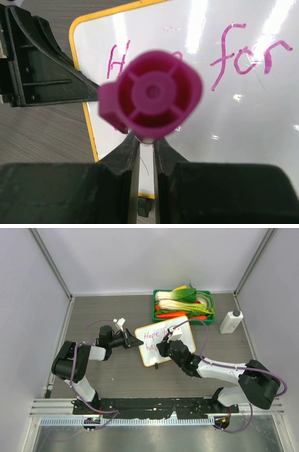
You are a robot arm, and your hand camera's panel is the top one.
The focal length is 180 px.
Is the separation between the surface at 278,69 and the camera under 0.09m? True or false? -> false
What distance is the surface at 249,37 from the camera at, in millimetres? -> approx. 141mm
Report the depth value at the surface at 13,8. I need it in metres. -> approx. 0.176m
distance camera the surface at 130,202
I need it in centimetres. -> approx. 6.5cm
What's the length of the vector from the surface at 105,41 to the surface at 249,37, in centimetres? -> approx. 12.9cm
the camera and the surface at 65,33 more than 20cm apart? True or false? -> true
